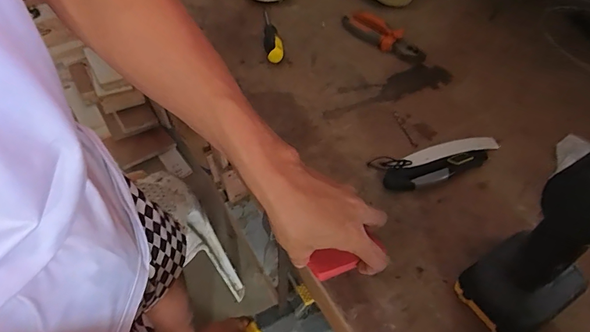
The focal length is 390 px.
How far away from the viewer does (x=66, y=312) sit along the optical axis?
0.33 metres

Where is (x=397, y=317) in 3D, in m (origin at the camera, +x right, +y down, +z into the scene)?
(0.106, 0.157, 0.404)

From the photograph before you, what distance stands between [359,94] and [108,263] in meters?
0.44

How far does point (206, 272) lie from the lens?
126.6cm

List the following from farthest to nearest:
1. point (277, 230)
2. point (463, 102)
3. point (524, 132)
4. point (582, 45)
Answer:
point (582, 45) → point (463, 102) → point (524, 132) → point (277, 230)

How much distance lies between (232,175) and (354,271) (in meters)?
0.74

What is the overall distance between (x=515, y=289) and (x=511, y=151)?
254 mm

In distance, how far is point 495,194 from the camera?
0.50 metres

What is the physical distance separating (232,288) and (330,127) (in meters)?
0.78

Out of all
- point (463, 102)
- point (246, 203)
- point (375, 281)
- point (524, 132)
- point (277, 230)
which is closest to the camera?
point (277, 230)

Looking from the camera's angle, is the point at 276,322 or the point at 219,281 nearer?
the point at 276,322

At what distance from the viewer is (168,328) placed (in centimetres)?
68.6

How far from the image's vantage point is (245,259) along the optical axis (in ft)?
4.54

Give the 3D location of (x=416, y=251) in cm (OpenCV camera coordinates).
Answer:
(14.0, 9.9, 45.3)

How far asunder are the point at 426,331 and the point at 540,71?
1.666ft

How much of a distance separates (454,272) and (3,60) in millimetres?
436

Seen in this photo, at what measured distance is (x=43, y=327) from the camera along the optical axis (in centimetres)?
31.8

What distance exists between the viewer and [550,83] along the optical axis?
63.8 cm

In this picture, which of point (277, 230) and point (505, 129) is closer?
point (277, 230)

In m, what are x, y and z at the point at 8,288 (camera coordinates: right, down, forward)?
(-0.210, 0.089, 0.287)

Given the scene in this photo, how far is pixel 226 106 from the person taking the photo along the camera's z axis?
1.036ft

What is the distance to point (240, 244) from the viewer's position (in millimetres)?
1410

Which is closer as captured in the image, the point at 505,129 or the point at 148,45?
the point at 148,45
